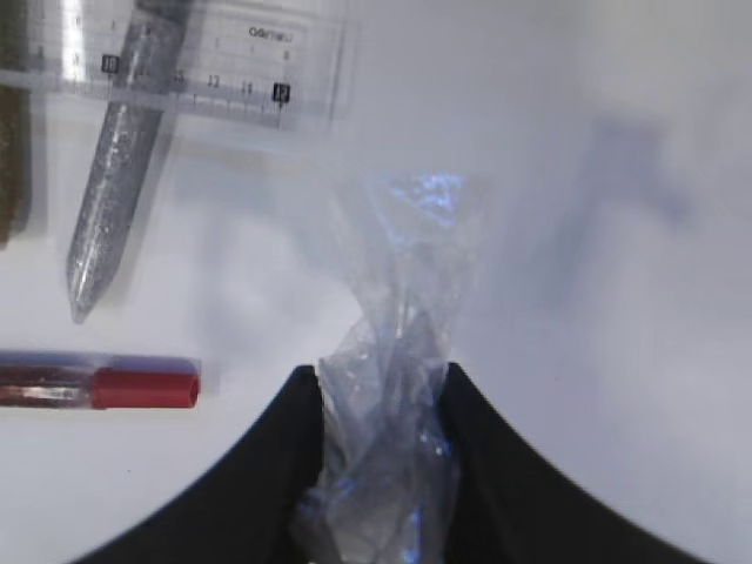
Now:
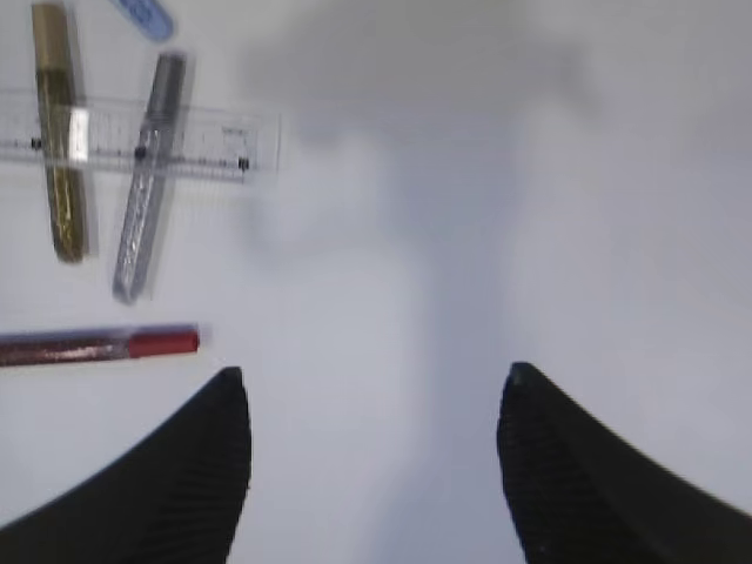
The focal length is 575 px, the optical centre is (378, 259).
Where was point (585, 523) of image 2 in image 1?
on the gripper
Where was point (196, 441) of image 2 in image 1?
on the gripper
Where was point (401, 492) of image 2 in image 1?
out of view
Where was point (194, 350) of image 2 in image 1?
[191, 403]
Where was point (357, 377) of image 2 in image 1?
hidden
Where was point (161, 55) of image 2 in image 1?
out of view
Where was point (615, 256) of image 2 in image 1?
out of view
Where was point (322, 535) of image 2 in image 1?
out of view
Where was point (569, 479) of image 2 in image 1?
on the gripper
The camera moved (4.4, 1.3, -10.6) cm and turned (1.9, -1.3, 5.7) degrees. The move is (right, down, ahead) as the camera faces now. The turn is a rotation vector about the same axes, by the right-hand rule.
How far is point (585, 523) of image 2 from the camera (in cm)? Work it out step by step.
Match in image 1: it moves with the camera, so can't triangulate
Depth by eye ≈ 7.8 cm
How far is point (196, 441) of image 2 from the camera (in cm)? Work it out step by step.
Match in image 1: it moves with the camera, so can't triangulate
Depth by eye ≈ 8.7 cm
